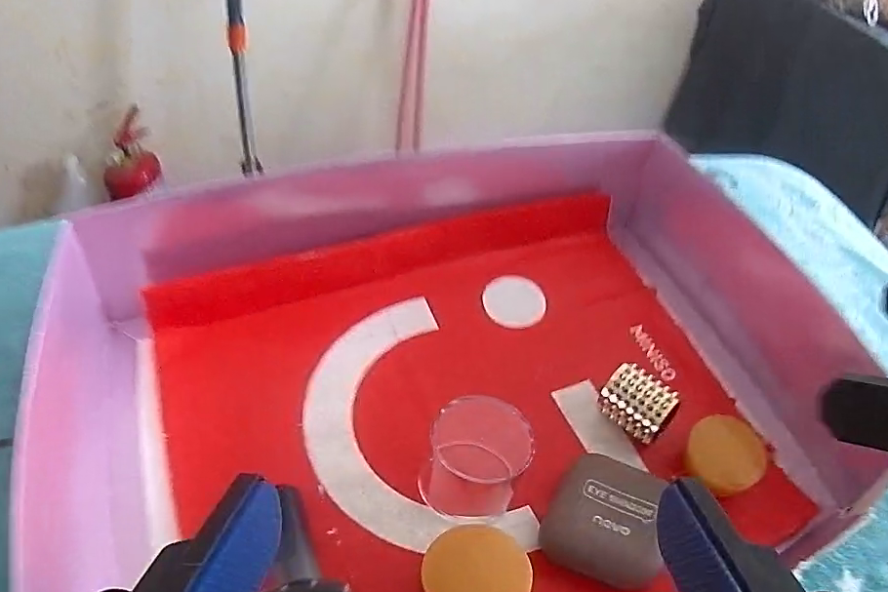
Suppose the image were accidentally flipped top-to-bottom. On which side of centre would the gold studded cylinder located at (639, 405) then be, right or left?
right
Moving the grey eyeshadow case located at (603, 533) away from the photo's centre by pulling: which side is the puller on, left or right?
right
If the robot grabbed at the view's centre and missed the pink tray located at (81, 288), which way should the next attempt move, right or left?
left
